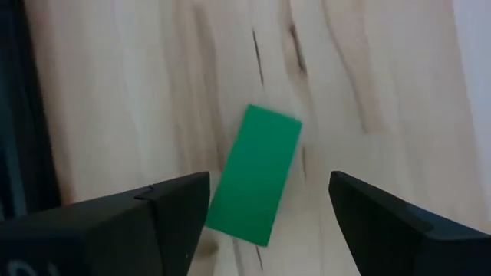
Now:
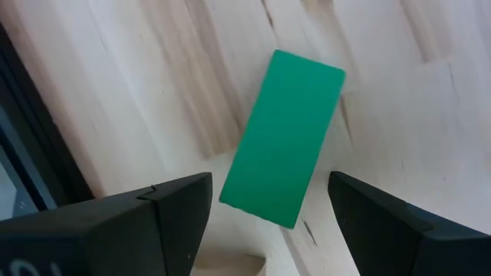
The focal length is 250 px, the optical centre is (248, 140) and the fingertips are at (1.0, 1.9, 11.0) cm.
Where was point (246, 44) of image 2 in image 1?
[240, 93]
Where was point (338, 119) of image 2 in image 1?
[298, 163]
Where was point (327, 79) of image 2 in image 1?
[289, 128]
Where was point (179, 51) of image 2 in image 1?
[185, 87]
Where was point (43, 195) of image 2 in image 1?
[16, 200]
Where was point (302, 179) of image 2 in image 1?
[272, 203]
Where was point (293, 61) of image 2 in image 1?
[264, 113]
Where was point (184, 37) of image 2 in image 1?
[192, 75]
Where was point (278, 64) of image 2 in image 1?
[252, 115]
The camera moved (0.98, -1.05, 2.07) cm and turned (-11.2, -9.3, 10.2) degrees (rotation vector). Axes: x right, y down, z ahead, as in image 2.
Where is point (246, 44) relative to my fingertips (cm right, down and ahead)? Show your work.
In image 1: (240, 93)
Lens distortion: small
Corrected for the turn = (240, 93) rotated by (11.2, 9.3, -10.2) degrees = (268, 38)
Disparity in x = 268 - 246 = 22 px
Pixels from centre = 268 - 248 = 20 px
Depth = (focal length * move right - pixels from centre * move ahead) / disparity = (250 * 0.98 - 20 * 2.07) / 22 = (245 - 41.4) / 22 = 203.6 / 22 = 9.3 cm
Right of the camera = (x - centre x) * depth / focal length = (246 - 248) * 9.3 / 250 = -0.1 cm
Down from the camera = (y - centre y) * depth / focal length = (44 - 140) * 9.3 / 250 = -3.6 cm
From the fingertips = (right, down, depth) - fingertips = (-0.1, -3.6, 9.3) - (1.0, 1.9, 11.0) = (-1.1, -5.5, -1.7) cm
Between the fingers? no
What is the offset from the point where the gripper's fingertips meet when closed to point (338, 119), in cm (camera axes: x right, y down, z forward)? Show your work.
In image 1: (298, 163)
Lens distortion: small
Corrected for the turn = (298, 163) rotated by (11.2, 9.3, -10.2) degrees = (341, 101)
Disparity in y = 101 - 119 = -18 px
Pixels from centre = 101 - 140 = -39 px
Depth = (focal length * move down - pixels from centre * move ahead) / disparity = (250 * (-1.05) - (-39) * 2.07) / (-18) = (-262.5 - (-80.73)) / (-18) = -181.77 / (-18) = 10.1 cm
Right of the camera = (x - centre x) * depth / focal length = (338 - 248) * 10.1 / 250 = 3.6 cm
Down from the camera = (y - centre y) * depth / focal length = (119 - 140) * 10.1 / 250 = -0.8 cm
From the fingertips = (right, down, depth) - fingertips = (3.6, -0.8, 10.1) - (1.0, 1.9, 11.0) = (2.6, -2.7, -0.9) cm
Between the fingers? no
